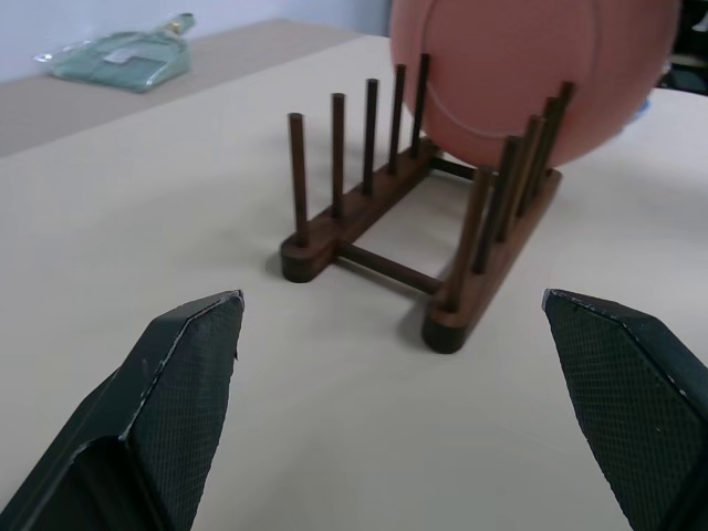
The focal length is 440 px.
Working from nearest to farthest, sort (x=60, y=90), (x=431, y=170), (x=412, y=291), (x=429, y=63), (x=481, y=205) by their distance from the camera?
(x=481, y=205)
(x=412, y=291)
(x=429, y=63)
(x=431, y=170)
(x=60, y=90)

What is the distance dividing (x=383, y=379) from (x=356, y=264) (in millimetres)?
88

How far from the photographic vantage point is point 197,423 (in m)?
0.074

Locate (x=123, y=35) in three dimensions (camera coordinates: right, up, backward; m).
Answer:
(-0.308, 0.314, -0.579)

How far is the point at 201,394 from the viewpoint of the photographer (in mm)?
76

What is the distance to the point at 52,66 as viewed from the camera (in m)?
0.539

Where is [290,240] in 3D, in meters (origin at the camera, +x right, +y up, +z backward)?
(-0.037, 0.017, -0.260)

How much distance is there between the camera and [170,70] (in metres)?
0.540

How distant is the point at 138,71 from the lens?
20.60 inches

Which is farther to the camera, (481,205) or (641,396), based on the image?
(481,205)

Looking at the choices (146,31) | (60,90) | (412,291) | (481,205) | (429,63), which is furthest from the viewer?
(146,31)

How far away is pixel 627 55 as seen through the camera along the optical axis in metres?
0.251

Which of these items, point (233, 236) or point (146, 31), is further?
point (146, 31)

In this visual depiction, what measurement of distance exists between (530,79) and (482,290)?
0.502ft

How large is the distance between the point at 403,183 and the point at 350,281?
0.109 metres

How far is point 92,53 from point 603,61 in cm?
57.9

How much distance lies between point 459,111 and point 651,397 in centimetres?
29.5

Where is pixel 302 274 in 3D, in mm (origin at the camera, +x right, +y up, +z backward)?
(-30, -3, -254)

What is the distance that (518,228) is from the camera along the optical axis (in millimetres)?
283

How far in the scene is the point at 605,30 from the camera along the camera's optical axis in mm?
248

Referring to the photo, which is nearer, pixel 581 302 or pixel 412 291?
pixel 581 302

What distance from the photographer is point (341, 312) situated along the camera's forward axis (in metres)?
0.239
